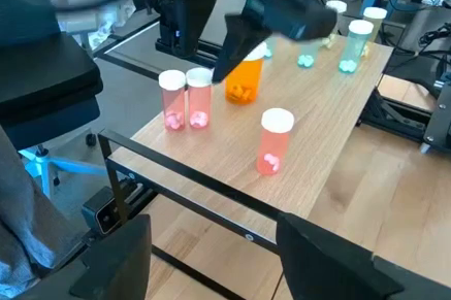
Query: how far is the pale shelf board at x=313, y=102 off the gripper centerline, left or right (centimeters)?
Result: 13.9 centimeters to the right.
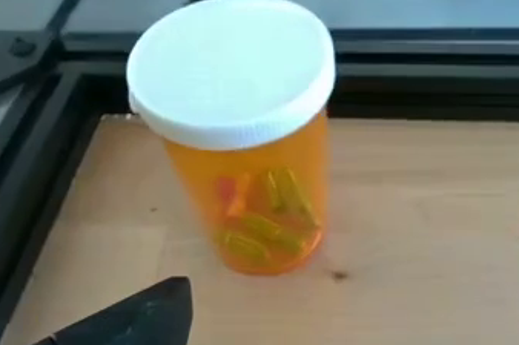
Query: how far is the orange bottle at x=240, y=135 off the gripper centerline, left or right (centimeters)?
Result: 2.4 centimeters to the left.
